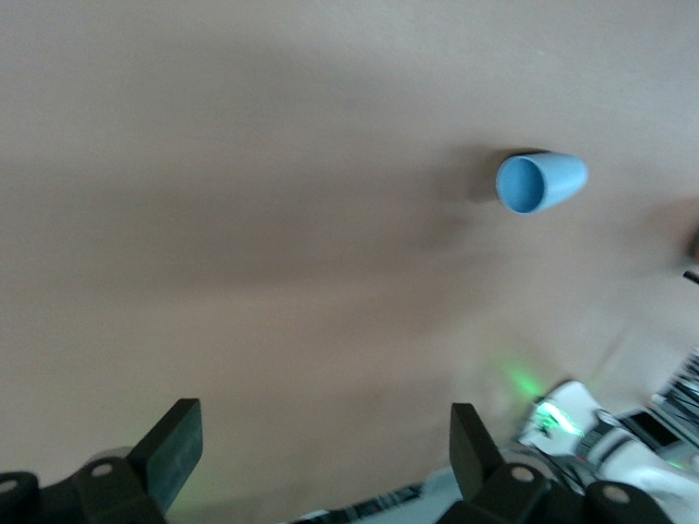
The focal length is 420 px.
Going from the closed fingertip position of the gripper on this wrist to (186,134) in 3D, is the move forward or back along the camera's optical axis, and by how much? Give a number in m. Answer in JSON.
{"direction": "forward", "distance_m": 0.226}

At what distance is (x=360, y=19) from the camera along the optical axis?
40.4 centimetres

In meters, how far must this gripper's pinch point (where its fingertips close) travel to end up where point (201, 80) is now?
0.333

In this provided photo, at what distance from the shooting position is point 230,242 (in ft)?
1.526

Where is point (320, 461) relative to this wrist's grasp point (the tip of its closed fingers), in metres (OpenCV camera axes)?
(-0.048, 0.287, 0.592)

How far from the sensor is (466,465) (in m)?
0.126

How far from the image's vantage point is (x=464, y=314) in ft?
2.364

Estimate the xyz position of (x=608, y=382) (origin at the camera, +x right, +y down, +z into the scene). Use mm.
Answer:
(721, 327, 1183)

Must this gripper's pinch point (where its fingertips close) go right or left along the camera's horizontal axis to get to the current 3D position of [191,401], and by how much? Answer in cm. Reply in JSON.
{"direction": "left", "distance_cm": 4.5}

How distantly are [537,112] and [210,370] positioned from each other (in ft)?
1.801

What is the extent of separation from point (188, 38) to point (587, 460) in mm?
1091

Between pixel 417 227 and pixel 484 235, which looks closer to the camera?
pixel 417 227

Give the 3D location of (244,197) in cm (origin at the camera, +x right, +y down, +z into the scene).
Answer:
(-11.5, -7.3, 44.5)

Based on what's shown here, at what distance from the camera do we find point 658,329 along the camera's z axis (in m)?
1.136

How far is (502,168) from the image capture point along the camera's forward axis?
22.66 inches

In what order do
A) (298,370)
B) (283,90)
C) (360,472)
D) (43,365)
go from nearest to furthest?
1. (283,90)
2. (43,365)
3. (298,370)
4. (360,472)

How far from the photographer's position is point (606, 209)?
0.745 meters

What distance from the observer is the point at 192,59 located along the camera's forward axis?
1.187 feet

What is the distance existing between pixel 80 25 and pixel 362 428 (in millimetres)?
685

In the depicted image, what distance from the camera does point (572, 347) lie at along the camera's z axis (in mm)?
968

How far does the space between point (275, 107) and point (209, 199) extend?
4.47 inches

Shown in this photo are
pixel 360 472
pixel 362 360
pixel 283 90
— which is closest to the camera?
pixel 283 90

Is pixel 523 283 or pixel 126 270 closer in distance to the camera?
pixel 126 270

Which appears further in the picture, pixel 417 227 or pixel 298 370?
pixel 298 370

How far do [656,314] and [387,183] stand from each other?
0.965 meters

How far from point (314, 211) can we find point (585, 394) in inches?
35.46

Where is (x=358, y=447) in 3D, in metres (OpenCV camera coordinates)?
(0.011, 0.336, 0.787)
